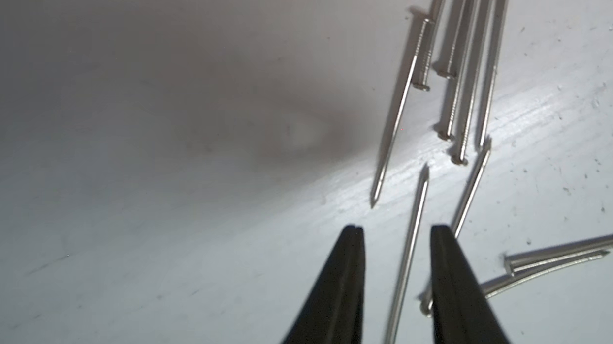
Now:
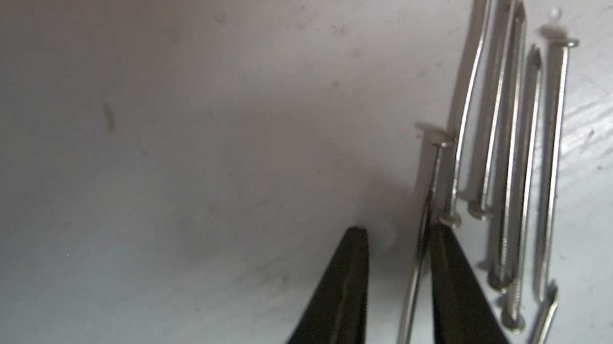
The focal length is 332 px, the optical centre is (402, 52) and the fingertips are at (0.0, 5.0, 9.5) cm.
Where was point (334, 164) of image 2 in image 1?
[345, 33]
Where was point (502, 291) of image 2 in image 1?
[453, 141]
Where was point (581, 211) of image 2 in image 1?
[512, 86]
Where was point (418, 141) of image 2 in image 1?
[407, 21]
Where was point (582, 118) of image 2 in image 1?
[518, 17]
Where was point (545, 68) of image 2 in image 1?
out of view
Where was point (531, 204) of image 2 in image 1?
[480, 76]
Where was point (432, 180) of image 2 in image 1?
[415, 50]
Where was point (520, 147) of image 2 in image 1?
[477, 32]
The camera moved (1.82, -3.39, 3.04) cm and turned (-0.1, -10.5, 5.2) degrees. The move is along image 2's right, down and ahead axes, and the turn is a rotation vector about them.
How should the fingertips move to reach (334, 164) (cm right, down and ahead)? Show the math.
Same point in image 1: (345, 33)
Lens distortion: small
Corrected for the turn = (345, 33) rotated by (0.1, 10.5, -5.2) degrees = (405, 35)
Shift in y = 35 − 164 = -129 px
Pixels from centre = 35 − 52 = -17 px
Depth = (focal length × move down − pixels from centre × move ahead) ÷ shift = (332 × (-3.39) − (-17) × 3.04) ÷ (-129) = (-1125.48 − (-51.68)) ÷ (-129) = -1073.8 ÷ (-129) = 8.3 cm
Right of the camera = (x − centre x) × depth ÷ focal length = (334 − 402) × 8.3 ÷ 332 = -1.7 cm
Down from the camera = (y − centre y) × depth ÷ focal length = (164 − 52) × 8.3 ÷ 332 = 2.8 cm
Offset = (right, down, depth) − fingertips = (-1.7, 2.8, 8.3) − (0.0, 5.0, 9.5) = (-1.7, -2.2, -1.2) cm
Between the fingers? no
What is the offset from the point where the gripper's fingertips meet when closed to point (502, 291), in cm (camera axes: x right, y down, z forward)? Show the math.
Same point in image 1: (453, 141)
Lens distortion: small
Corrected for the turn = (453, 141) rotated by (0.1, 10.5, -5.2) degrees = (526, 137)
Shift in y = 137 − 291 = -154 px
Pixels from centre = 137 − 52 = 85 px
Depth = (focal length × move down − pixels from centre × move ahead) ÷ shift = (332 × (-3.39) − 85 × 3.04) ÷ (-154) = (-1125.48 − 258.4) ÷ (-154) = -1383.88 ÷ (-154) = 9.0 cm
Right of the camera ≈ 2.7 cm
Down from the camera ≈ 6.1 cm
Offset = (right, down, depth) − fingertips = (2.7, 6.1, 9.0) − (0.0, 5.0, 9.5) = (2.7, 1.1, -0.5) cm
Between the fingers? maybe
